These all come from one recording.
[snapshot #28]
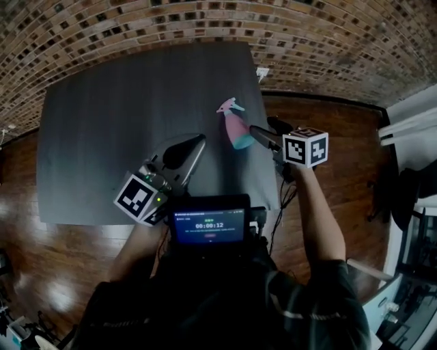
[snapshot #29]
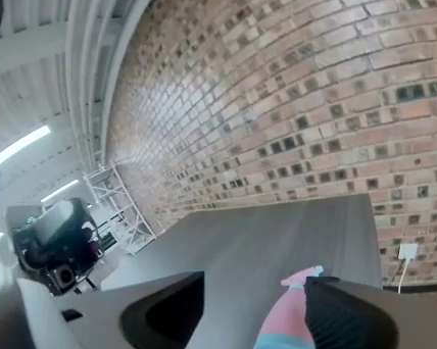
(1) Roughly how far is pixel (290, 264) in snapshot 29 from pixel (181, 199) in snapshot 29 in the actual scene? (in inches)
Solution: 52.6
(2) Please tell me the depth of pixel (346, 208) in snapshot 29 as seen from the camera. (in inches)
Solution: 14.7
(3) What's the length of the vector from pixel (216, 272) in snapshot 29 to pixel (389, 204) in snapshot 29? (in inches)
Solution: 28.1
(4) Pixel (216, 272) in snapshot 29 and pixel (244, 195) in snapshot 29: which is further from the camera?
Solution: pixel (244, 195) in snapshot 29
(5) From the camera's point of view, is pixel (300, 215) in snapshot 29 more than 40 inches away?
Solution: nope
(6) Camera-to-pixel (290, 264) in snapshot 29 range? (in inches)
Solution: 12.1
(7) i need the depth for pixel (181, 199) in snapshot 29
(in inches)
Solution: 60.2
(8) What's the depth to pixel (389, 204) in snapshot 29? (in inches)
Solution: 14.4
